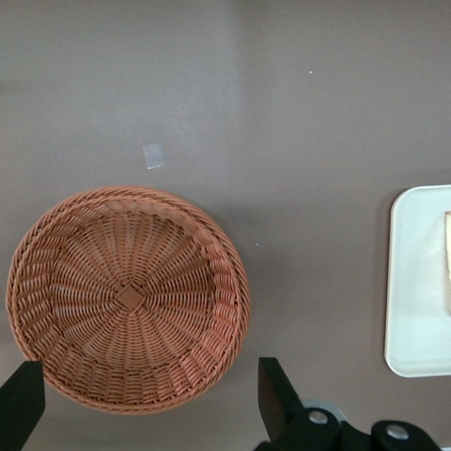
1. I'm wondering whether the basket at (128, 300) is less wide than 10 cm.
no
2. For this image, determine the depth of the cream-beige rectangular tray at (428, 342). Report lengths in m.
Estimated at 0.506 m.
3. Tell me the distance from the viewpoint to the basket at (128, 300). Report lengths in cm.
Close to 47.9 cm.
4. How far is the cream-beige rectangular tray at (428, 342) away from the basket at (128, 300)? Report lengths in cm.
The distance is about 42.2 cm.
